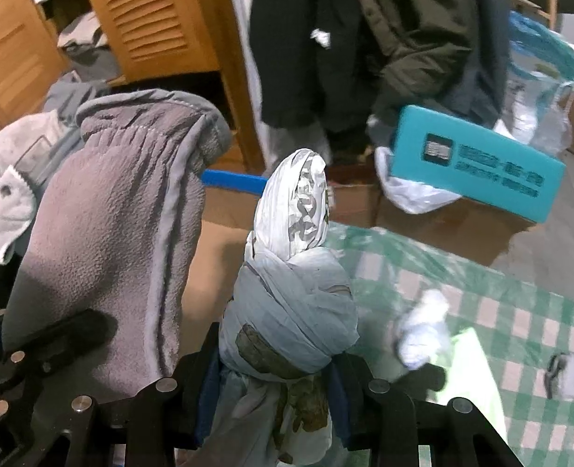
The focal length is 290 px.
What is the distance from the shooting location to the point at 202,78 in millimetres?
931

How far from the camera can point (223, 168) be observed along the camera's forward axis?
37.23 inches

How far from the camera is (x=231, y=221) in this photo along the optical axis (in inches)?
15.33

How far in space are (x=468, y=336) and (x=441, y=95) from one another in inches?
15.73

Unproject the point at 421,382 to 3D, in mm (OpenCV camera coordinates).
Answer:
(140, 147, 240)

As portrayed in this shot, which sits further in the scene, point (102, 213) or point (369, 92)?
point (369, 92)

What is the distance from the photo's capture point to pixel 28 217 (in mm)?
390

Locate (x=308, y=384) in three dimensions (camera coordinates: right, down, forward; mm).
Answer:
(8, 53, 92)

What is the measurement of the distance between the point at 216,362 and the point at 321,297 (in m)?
0.042

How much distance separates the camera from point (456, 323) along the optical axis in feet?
0.948

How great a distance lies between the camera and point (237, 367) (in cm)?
8.8

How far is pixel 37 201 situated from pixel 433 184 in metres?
0.781

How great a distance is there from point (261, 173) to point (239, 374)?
0.913 m

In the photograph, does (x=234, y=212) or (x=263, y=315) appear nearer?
(x=263, y=315)

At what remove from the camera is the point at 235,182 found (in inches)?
12.20

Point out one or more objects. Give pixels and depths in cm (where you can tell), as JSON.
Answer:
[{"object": "grey fleece", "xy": [115, 247], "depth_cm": 11.0}, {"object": "green checked cloth", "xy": [517, 331]}, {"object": "teal box", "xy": [470, 168], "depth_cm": 41.9}]

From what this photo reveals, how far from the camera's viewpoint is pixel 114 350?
11.2 cm

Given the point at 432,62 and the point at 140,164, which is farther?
the point at 432,62
